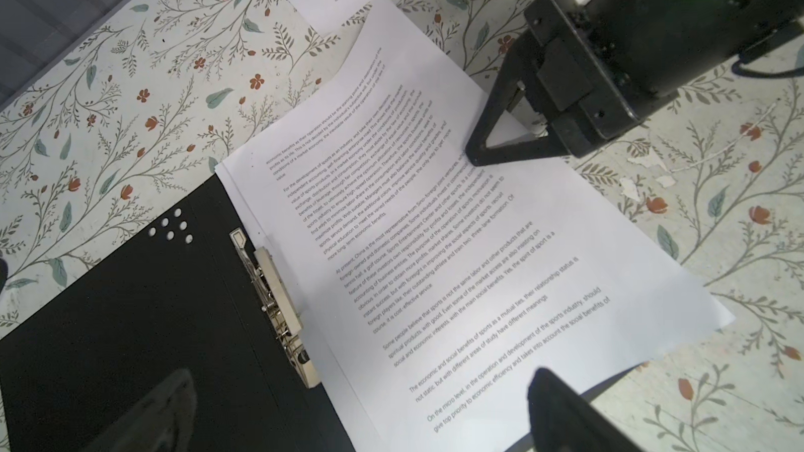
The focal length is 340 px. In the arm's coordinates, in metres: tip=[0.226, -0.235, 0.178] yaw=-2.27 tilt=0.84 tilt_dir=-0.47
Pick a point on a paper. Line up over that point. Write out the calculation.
Paper: pixel (461, 275)
Spot straight below the gripper: (410, 350)
Gap right in the image ≈ 0.040 m
Gap up in the image ≈ 0.048 m
Image right, in the arm's axes = (cos(yaw), sin(yaw)) = (cos(-2.27), sin(-2.27)) = (-0.644, -0.765)
Image up, in the arm's axes = (-sin(yaw), cos(yaw)) = (0.765, -0.644)
Move = gap right · image right + gap up · image up = 0.040 · (-0.644, -0.765) + 0.048 · (0.765, -0.644) = (0.011, -0.062) m
Goal = tip + move = (0.226, -0.235) + (0.011, -0.062) = (0.237, -0.297) m
Distance to move = √(0.011² + (-0.062)²) = 0.063 m
Lined up already (within 0.02 m)? 0.063 ≥ 0.02, so no
